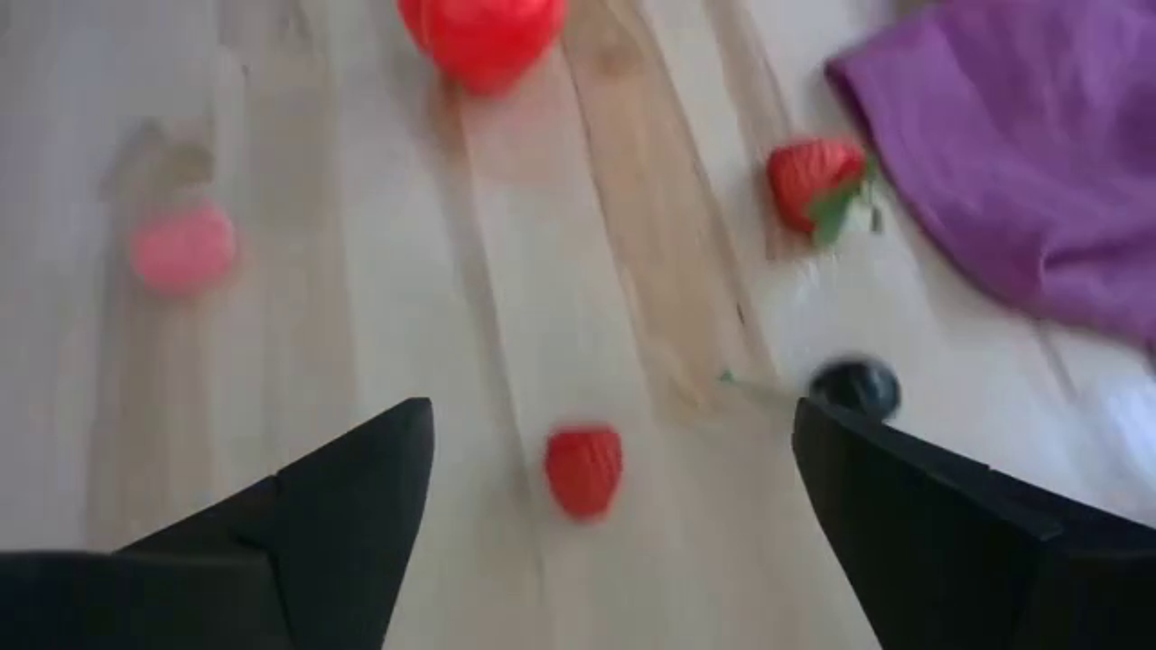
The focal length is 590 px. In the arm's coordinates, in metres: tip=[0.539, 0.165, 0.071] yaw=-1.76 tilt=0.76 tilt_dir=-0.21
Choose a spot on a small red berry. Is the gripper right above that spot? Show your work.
Small red berry: pixel (586, 472)
Where the gripper would land: (607, 471)
Gap right in the picture ≈ -0.006 m
Gap up in the picture ≈ 0.000 m
Picture right, in the arm's axes = (cos(yaw), sin(yaw)) = (cos(-1.76), sin(-1.76)) = (-0.188, -0.982)
Picture up, in the arm's axes = (-sin(yaw), cos(yaw)) = (0.982, -0.188)
Move = gap right × picture right + gap up × picture up = -0.006 × (-0.188, -0.982) + 0.000 × (0.982, -0.188) = (0.001, 0.006) m
Goal = tip + move = (0.539, 0.165) + (0.001, 0.006) = (0.540, 0.171) m
Distance to move = √(0.001² + 0.006²) = 0.006 m
Lined up (within 0.02 m)? 0.006 < 0.02, so yes
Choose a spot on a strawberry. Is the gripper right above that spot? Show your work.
Strawberry: pixel (815, 181)
Where the gripper would land: (607, 471)
Gap right in the picture ≈ 0.072 m
Gap up in the picture ≈ 0.095 m
Picture right, in the arm's axes = (cos(yaw), sin(yaw)) = (cos(-1.76), sin(-1.76)) = (-0.188, -0.982)
Picture up, in the arm's axes = (-sin(yaw), cos(yaw)) = (0.982, -0.188)
Move = gap right × picture right + gap up × picture up = 0.072 × (-0.188, -0.982) + 0.095 × (0.982, -0.188) = (0.080, -0.089) m
Goal = tip + move = (0.539, 0.165) + (0.080, -0.089) = (0.619, 0.076) m
Distance to move = √(0.080² + (-0.089)²) = 0.120 m
Lined up (within 0.02 m)? 0.120 ≥ 0.02, so no
